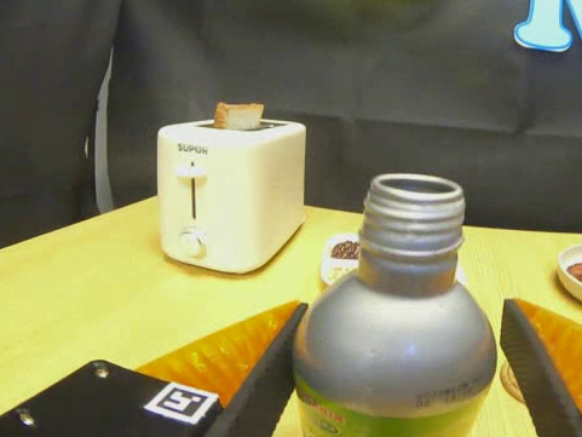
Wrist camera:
Between the silver bottle @ column 395, row 355 and the white toaster @ column 230, row 193, how far is it?
=> 12.7 inches
the depth at the silver bottle @ column 395, row 355?
=> 4.0 inches
Tell me the distance between the camera and the point at column 503, row 206.
=> 24.8 inches
